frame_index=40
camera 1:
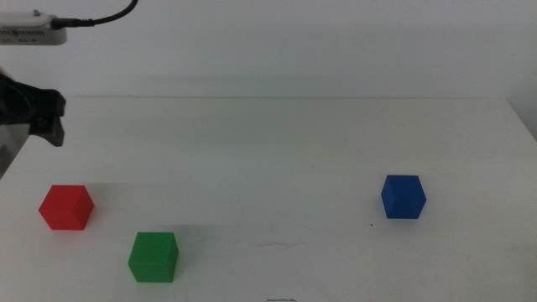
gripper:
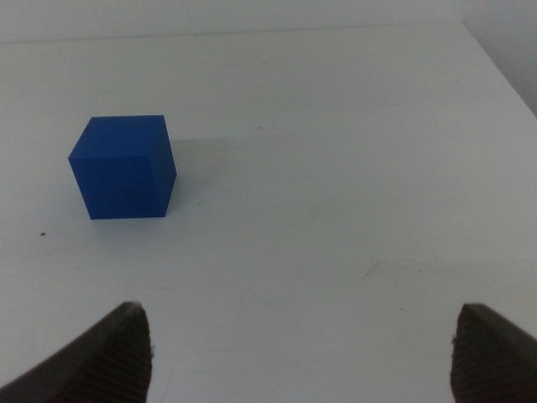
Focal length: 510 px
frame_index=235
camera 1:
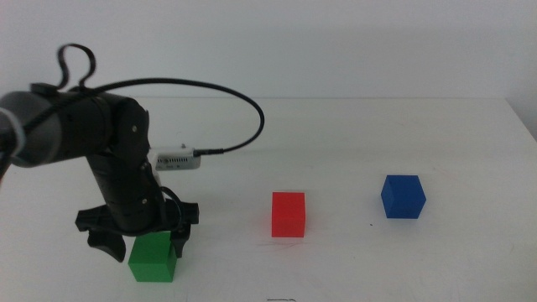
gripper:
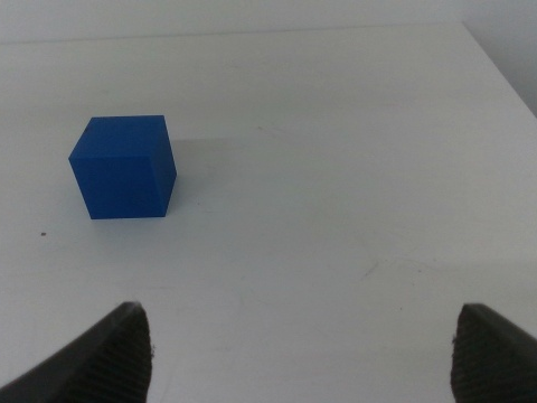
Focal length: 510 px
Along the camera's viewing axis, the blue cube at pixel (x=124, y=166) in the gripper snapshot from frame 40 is 31.9 cm out.
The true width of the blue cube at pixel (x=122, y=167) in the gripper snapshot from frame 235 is 7.4 cm.
